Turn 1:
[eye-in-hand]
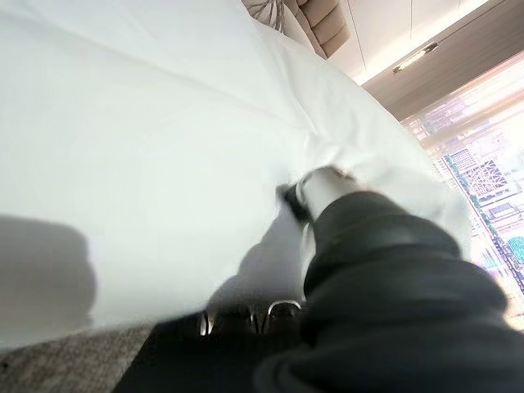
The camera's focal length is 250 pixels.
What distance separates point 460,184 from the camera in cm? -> about 160 centimetres
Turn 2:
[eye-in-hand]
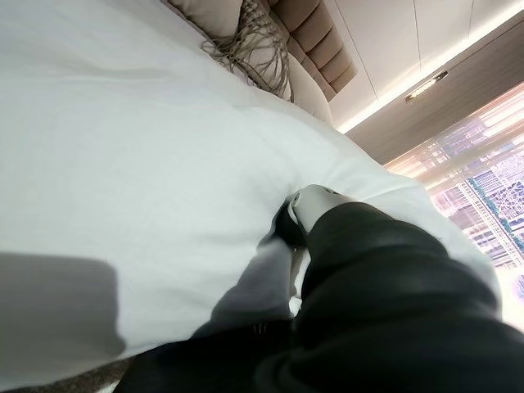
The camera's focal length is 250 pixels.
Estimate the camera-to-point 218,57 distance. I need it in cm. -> about 80 centimetres
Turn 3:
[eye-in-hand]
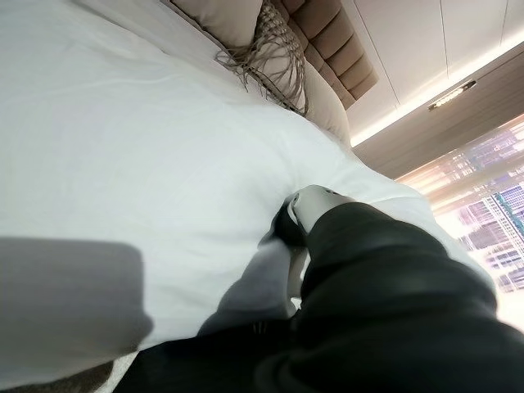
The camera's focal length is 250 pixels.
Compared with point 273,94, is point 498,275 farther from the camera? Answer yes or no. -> yes
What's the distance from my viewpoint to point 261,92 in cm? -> about 89 centimetres
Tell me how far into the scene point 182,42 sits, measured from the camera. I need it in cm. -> about 59 centimetres
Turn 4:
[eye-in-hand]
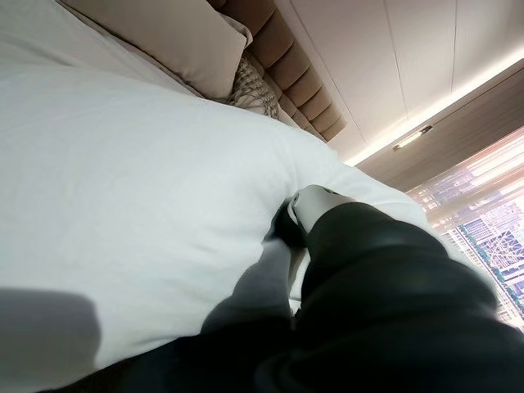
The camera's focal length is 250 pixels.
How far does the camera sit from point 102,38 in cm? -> about 58 centimetres
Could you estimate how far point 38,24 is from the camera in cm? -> about 43 centimetres
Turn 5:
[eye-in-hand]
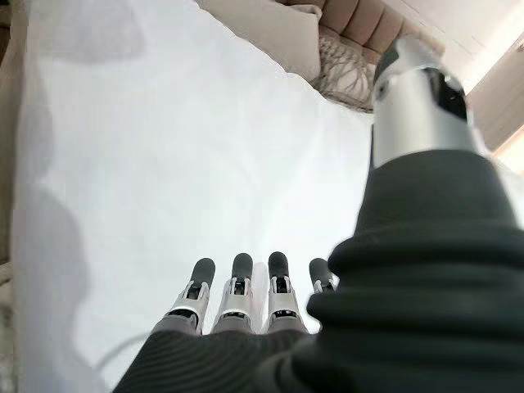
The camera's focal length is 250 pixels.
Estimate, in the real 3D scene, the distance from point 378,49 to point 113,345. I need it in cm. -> about 169 centimetres
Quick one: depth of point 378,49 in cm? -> about 138 centimetres
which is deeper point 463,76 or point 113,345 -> point 463,76
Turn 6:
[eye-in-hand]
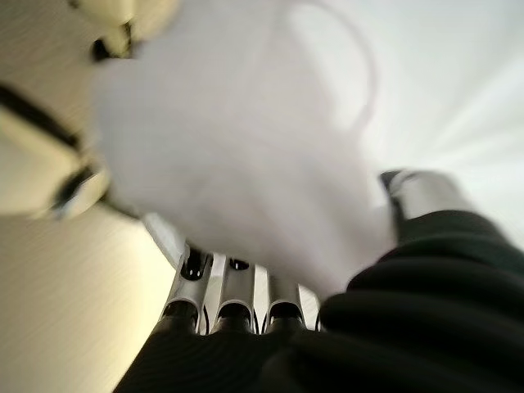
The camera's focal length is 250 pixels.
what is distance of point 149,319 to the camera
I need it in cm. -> about 42 centimetres
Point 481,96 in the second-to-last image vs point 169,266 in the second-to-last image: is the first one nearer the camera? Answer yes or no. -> no
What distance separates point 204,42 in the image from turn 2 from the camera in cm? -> about 76 centimetres
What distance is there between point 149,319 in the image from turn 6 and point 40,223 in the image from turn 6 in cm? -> about 23 centimetres
